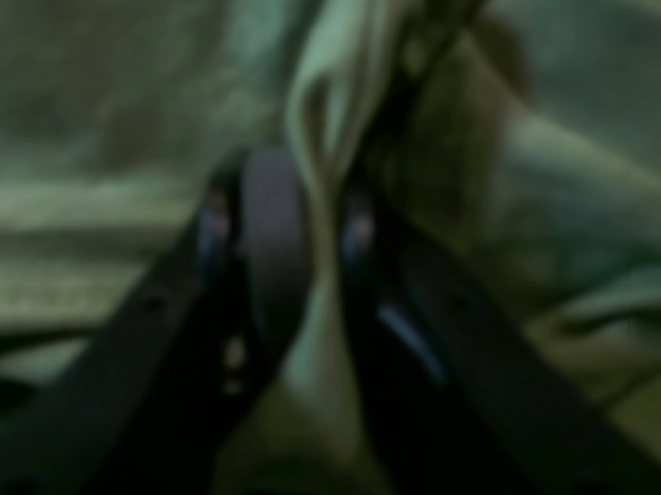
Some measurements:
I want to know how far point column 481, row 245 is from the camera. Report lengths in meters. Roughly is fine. I'd estimate 0.12 meters.
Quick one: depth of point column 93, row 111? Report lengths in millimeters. Maybe 117 millimeters.
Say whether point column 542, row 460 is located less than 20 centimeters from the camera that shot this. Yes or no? yes
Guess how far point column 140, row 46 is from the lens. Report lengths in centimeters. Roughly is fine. It's 12 centimeters away.
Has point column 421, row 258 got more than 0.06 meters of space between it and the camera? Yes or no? yes
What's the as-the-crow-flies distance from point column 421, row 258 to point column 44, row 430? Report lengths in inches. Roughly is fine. Straight line: 2 inches.
